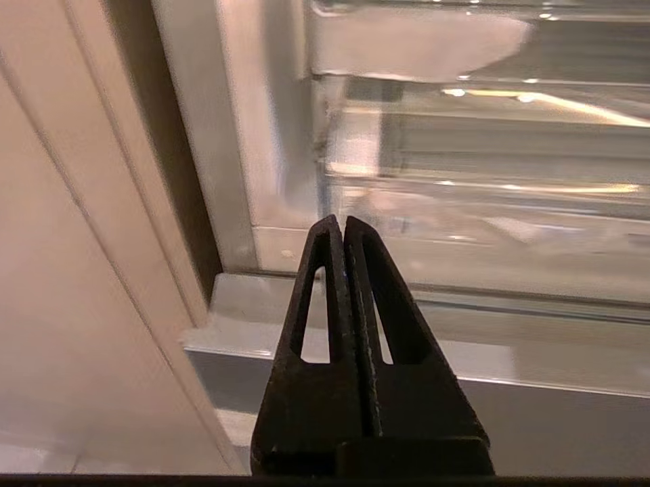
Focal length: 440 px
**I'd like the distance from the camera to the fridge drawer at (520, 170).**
25.2 centimetres

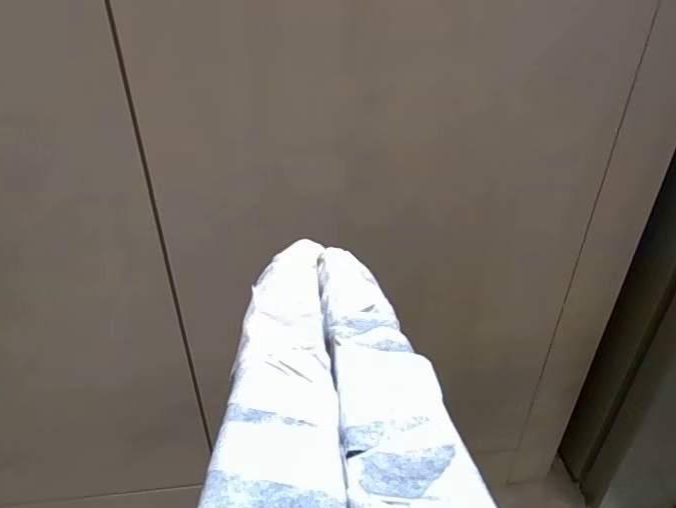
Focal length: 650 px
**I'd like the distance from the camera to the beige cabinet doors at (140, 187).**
61.8 centimetres

